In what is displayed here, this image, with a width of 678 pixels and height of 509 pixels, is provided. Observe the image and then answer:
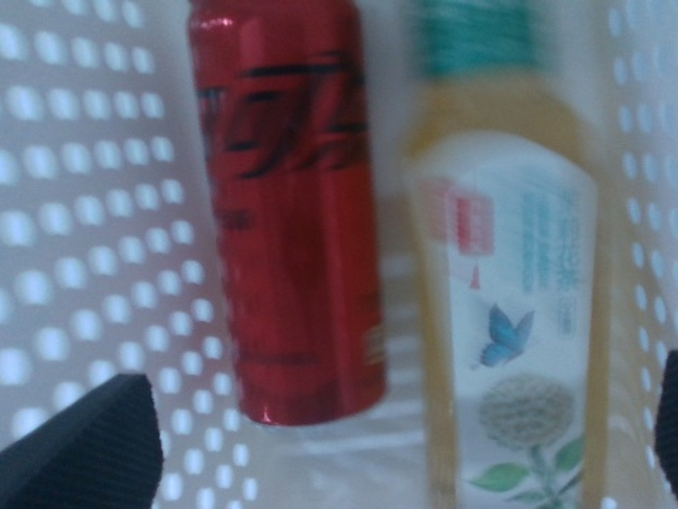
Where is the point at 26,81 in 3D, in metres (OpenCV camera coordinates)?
(-0.080, -0.044, 0.170)

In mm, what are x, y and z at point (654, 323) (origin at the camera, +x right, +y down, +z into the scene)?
(115, 25, 228)

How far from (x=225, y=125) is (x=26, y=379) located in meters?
0.092

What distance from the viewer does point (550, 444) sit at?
0.216m

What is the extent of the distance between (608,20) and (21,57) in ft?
0.593

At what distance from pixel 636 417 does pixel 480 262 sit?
0.094 metres

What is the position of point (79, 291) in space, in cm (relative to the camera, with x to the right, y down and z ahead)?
(-7.2, 1.0, 18.3)

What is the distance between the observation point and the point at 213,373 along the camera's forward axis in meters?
0.241

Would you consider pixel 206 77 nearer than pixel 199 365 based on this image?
Yes

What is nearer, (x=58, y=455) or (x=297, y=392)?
(x=58, y=455)

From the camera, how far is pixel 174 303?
22.2cm

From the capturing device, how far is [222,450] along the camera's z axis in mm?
245

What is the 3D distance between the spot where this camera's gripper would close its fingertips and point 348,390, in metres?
0.098

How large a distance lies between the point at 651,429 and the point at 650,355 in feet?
0.087

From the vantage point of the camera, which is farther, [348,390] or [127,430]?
[348,390]

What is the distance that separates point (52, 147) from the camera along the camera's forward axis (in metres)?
0.177

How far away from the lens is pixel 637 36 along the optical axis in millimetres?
214

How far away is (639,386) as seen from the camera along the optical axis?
23.5 centimetres

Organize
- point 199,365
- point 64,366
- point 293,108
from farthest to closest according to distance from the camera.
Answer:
1. point 199,365
2. point 293,108
3. point 64,366

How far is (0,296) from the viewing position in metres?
0.160

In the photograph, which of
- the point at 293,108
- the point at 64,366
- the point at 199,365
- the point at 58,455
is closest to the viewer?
the point at 58,455

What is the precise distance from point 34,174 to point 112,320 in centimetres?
4.8

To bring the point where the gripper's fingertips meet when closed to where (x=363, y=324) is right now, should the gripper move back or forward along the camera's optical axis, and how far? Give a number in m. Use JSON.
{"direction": "forward", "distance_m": 0.097}

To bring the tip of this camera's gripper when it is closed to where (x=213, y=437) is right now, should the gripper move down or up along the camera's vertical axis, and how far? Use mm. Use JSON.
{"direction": "down", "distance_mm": 37}

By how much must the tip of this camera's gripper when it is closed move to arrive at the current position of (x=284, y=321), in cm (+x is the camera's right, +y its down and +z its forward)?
(-2.9, -0.9, 9.2)

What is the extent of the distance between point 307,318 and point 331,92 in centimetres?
7.2

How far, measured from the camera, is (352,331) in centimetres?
21.4
